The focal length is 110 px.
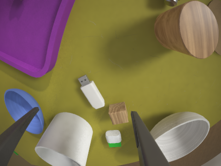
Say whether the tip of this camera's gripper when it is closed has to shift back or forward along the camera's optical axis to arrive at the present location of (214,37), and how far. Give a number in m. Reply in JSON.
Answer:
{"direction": "back", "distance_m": 0.039}

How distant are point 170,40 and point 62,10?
115 mm

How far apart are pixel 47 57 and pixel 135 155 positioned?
0.270 meters

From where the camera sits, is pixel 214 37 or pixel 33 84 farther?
pixel 33 84

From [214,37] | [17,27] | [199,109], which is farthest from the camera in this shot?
[199,109]

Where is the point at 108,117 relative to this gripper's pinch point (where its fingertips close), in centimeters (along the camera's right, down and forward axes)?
(2.7, 2.9, 7.3)

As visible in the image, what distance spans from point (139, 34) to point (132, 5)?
37mm

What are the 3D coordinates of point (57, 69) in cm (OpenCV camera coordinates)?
(-7.5, -1.9, 13.9)

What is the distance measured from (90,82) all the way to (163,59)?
9.9 centimetres

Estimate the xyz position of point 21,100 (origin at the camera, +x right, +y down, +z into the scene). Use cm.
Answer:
(-18.0, 3.5, 16.5)

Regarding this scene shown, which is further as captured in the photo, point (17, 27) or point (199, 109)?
point (199, 109)

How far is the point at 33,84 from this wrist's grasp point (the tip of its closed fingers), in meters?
0.120

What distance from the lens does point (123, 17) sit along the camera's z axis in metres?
0.109

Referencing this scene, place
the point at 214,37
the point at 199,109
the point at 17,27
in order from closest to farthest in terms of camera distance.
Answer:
1. the point at 214,37
2. the point at 17,27
3. the point at 199,109

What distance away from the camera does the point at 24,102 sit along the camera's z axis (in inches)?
6.59

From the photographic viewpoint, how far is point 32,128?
6.65 inches

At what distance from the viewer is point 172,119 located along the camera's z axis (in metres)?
0.124

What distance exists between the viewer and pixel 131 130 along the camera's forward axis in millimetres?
179

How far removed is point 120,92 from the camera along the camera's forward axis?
5.86 inches

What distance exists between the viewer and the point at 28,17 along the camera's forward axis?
0.343 feet

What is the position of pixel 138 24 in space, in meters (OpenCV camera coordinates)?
(0.033, -0.069, 0.111)

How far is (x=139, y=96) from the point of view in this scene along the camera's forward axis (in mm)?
150

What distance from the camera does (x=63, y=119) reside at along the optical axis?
0.154m

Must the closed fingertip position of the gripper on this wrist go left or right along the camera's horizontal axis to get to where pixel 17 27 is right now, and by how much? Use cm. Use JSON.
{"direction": "left", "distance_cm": 11.8}

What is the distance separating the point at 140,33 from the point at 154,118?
0.136m

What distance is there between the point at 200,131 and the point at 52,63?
27.0cm
